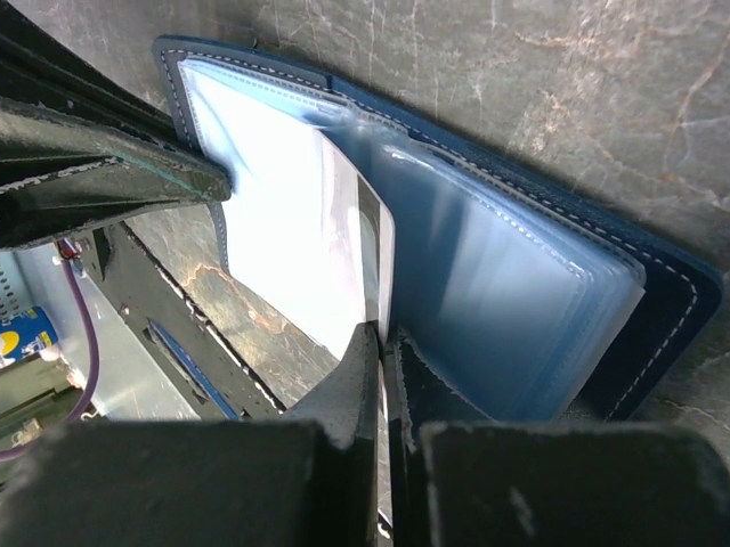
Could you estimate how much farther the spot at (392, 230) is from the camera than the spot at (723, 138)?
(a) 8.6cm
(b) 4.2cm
b
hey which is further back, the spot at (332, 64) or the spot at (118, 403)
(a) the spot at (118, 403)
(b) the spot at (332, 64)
a
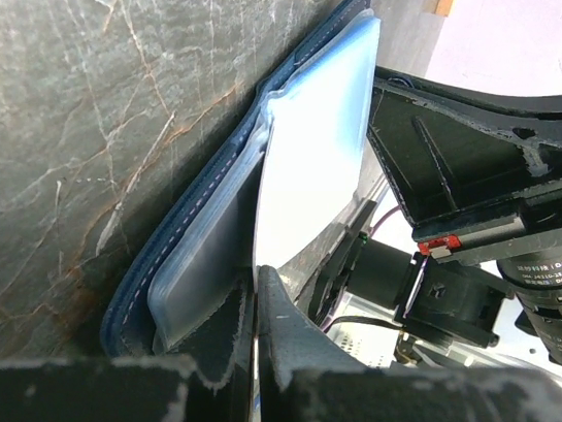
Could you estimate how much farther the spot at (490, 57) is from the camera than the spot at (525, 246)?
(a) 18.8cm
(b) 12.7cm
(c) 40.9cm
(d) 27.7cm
c
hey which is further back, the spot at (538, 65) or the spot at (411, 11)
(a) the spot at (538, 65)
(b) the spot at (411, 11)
a
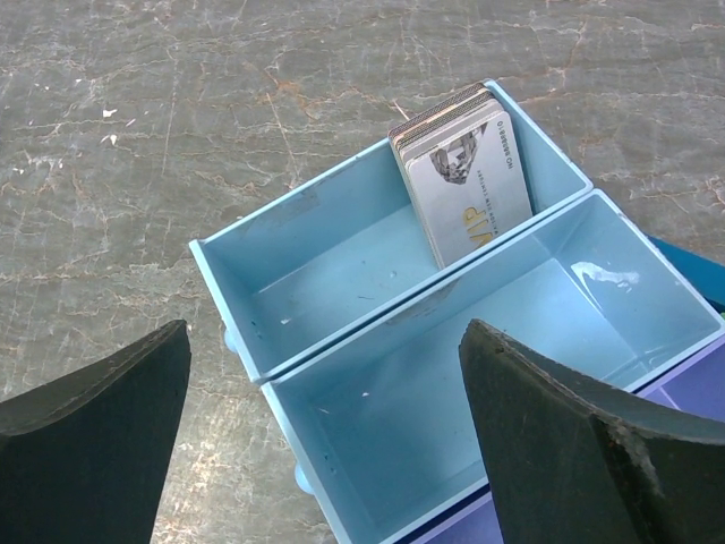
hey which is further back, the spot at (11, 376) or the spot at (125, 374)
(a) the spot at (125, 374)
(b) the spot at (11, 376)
b
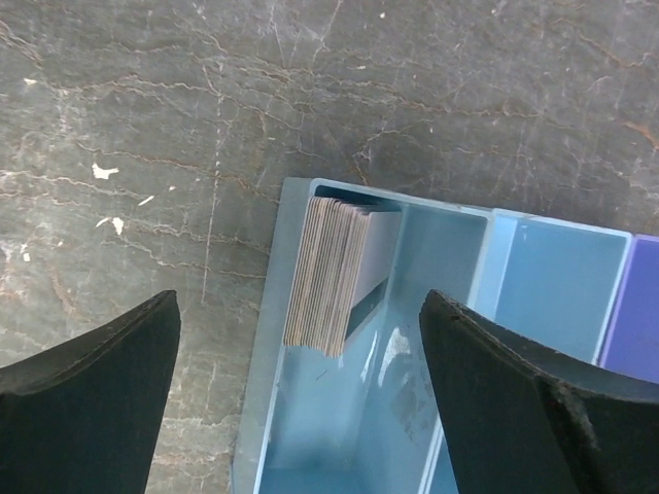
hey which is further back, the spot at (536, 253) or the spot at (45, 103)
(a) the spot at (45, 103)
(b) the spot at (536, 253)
b
